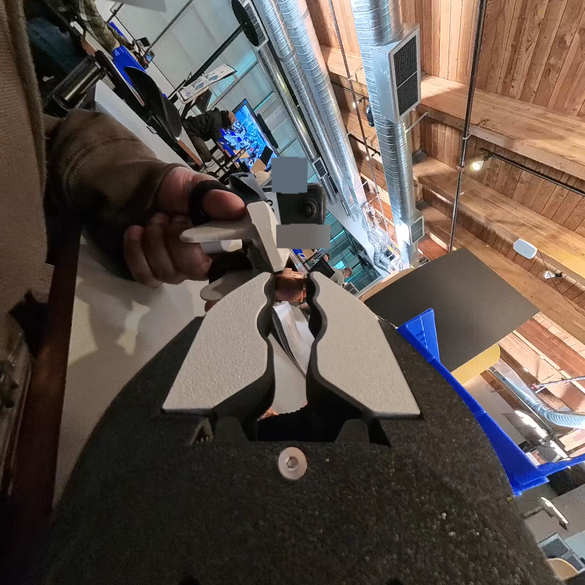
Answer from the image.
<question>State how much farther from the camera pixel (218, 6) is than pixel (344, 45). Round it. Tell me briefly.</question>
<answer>Pixel (218, 6) sits 84 cm further back.</answer>
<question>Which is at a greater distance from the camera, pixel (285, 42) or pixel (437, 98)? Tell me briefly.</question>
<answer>That's pixel (285, 42).</answer>
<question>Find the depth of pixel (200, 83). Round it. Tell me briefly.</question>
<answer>Approximately 192 cm.</answer>
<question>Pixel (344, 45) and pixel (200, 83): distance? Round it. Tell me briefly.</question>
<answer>341 cm</answer>
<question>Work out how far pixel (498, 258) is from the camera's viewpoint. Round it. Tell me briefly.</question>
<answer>Estimated at 416 cm.</answer>
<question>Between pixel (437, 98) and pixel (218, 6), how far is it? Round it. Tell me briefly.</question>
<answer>About 491 cm.</answer>
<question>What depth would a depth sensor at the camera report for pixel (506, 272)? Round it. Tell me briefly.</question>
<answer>Close to 403 cm.</answer>
